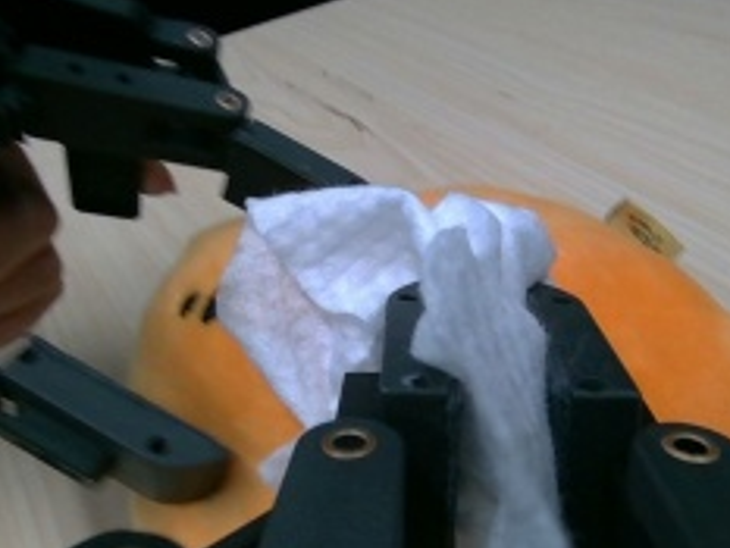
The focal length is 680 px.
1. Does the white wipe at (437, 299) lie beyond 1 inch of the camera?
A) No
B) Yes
B
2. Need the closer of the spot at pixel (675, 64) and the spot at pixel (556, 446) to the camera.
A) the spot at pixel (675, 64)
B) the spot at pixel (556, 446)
B
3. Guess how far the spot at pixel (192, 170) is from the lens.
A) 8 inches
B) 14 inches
B
